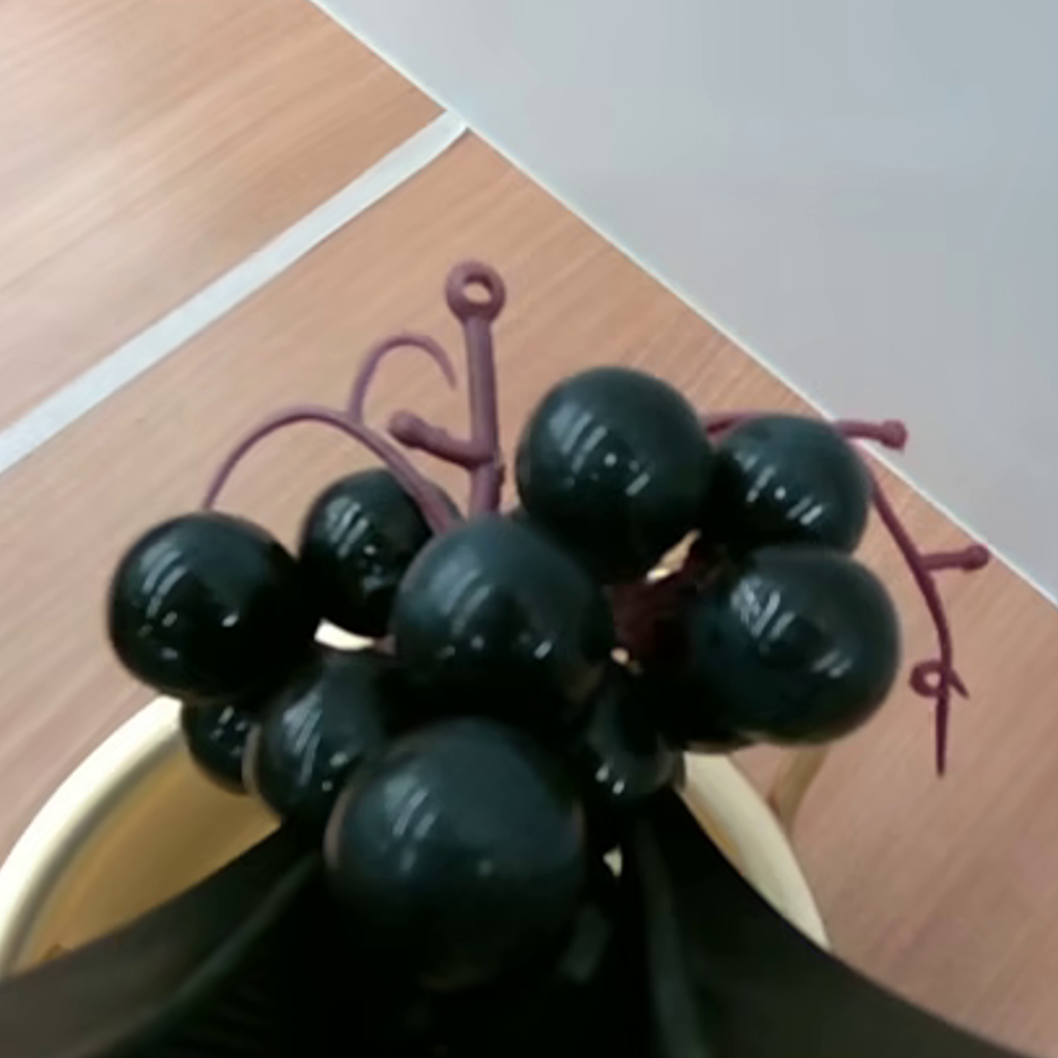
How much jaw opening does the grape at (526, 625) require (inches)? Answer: 0.8
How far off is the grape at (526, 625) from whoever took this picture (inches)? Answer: 3.8
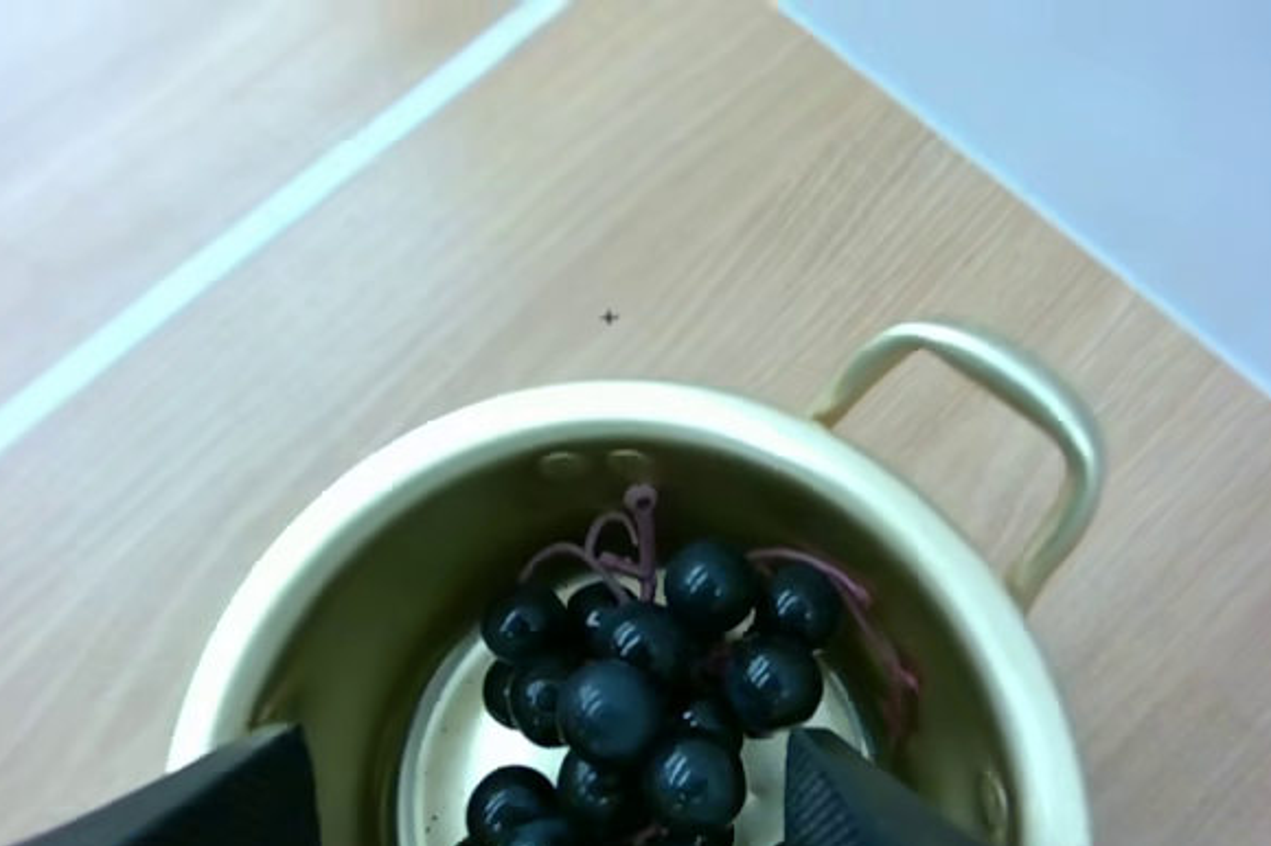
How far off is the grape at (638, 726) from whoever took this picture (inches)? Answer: 5.9
